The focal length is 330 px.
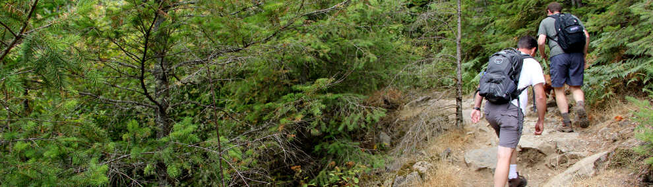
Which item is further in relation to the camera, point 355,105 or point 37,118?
point 355,105

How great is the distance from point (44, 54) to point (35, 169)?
1047mm

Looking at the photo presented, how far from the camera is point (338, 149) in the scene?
20.2 ft

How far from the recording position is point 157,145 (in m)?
3.74

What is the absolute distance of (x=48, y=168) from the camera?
111 inches

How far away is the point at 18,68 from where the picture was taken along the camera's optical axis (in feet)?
9.07

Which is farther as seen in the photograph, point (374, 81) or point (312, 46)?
point (374, 81)

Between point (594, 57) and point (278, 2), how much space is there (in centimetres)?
630

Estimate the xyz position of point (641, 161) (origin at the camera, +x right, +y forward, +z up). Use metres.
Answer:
(3.31, 3.45, -0.72)

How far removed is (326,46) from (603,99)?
15.4 ft

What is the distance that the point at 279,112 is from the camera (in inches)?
196

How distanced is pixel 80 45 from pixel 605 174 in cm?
591

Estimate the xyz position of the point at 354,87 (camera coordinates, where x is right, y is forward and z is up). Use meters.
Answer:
(0.60, 7.02, 0.13)

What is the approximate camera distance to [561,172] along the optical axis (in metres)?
4.47

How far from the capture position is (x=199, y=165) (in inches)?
166

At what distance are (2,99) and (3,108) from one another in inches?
44.1

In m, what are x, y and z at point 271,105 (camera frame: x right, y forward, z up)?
(-0.90, 5.34, -0.19)

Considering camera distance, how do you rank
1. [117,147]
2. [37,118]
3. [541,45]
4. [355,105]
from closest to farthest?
[37,118]
[117,147]
[541,45]
[355,105]

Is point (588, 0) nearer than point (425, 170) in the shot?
No

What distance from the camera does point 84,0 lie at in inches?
99.8

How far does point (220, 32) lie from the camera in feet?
14.5

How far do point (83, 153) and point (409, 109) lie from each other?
6.58 metres

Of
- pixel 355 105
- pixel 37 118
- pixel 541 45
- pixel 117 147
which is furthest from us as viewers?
pixel 355 105
